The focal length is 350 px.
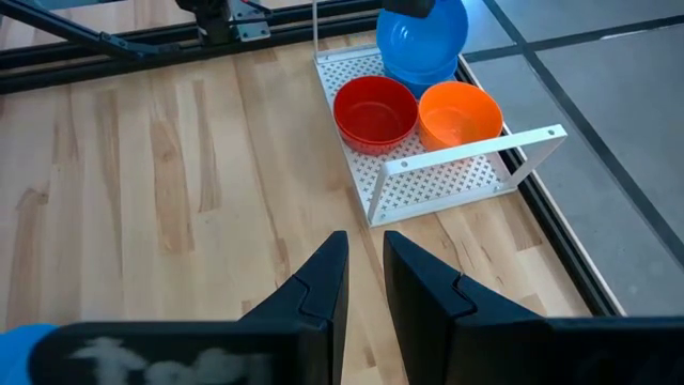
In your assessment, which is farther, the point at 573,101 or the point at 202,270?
the point at 573,101

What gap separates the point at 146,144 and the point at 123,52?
156 mm

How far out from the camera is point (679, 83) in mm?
1822

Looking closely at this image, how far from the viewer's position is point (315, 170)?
0.496 m

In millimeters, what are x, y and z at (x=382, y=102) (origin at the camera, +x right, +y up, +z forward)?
(65, 134, 532)

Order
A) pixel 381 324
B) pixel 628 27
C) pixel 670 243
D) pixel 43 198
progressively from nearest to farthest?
1. pixel 381 324
2. pixel 43 198
3. pixel 670 243
4. pixel 628 27

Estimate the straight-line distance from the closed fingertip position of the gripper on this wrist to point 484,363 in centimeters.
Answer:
5.8

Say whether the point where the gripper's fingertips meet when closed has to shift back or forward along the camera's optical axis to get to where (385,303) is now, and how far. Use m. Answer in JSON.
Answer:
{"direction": "forward", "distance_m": 0.308}

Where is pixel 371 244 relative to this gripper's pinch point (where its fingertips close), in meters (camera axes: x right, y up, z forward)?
(0.031, -0.051, 0.341)

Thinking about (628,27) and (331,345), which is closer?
(331,345)

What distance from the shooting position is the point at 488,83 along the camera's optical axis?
174.0 cm

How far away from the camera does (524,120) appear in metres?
1.643

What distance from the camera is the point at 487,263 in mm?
445

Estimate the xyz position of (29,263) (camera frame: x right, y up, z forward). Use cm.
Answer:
(-37.6, -8.9, 41.8)

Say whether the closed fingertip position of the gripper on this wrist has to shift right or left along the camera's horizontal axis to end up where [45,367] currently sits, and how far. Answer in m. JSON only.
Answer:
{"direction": "left", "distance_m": 0.040}

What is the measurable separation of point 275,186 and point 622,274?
148.5cm

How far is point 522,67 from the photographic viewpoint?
1.810 metres

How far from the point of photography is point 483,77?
175.8 centimetres

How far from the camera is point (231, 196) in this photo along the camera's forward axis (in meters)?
0.472

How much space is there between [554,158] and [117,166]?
1671 millimetres

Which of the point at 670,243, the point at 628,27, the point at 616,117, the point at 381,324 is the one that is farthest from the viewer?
the point at 628,27

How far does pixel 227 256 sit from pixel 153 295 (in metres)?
0.094

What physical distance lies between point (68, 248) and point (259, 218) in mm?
235

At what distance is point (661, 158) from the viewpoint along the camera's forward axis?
5.217 ft

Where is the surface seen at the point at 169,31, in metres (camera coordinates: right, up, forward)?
(-0.289, 0.269, 0.586)

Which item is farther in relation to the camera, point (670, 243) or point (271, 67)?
point (670, 243)

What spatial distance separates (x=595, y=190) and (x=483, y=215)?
1366 millimetres
